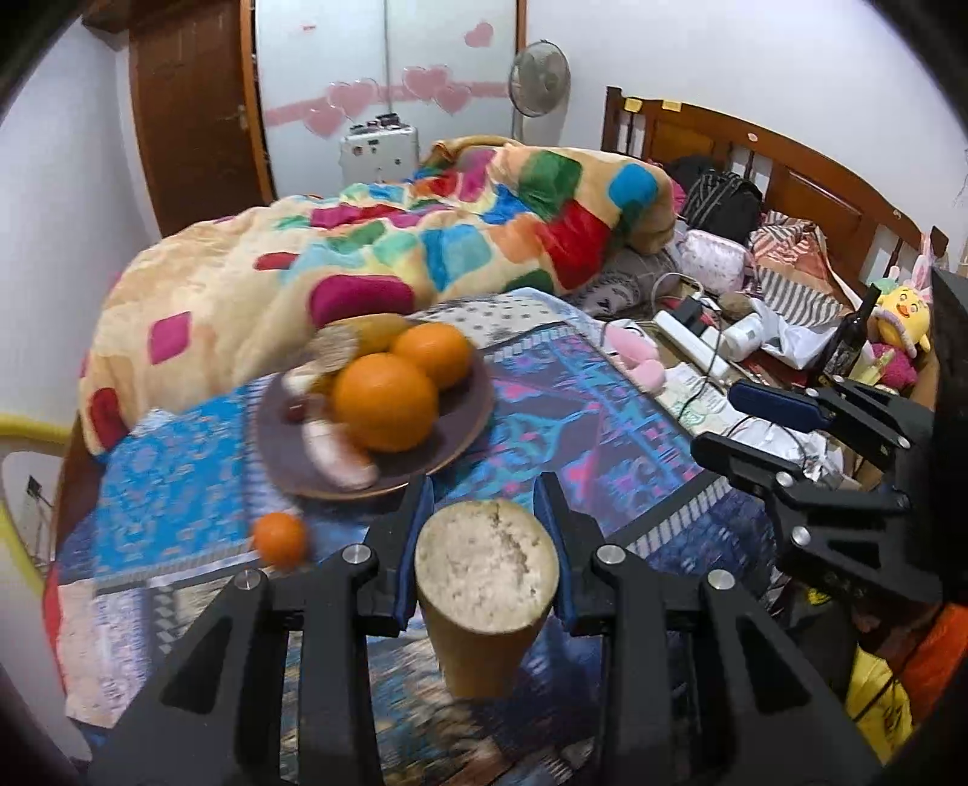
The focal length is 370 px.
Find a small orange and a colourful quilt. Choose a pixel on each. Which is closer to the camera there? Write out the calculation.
Small orange: pixel (438, 347), depth ≈ 26.3 cm
Colourful quilt: pixel (206, 312), depth ≈ 45.6 cm
Depths: 26.3 < 45.6
Closer: small orange
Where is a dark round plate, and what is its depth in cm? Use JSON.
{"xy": [465, 405], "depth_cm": 27.6}
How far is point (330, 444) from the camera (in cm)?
22.6
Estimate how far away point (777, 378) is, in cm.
59.5
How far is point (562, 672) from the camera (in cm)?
14.8
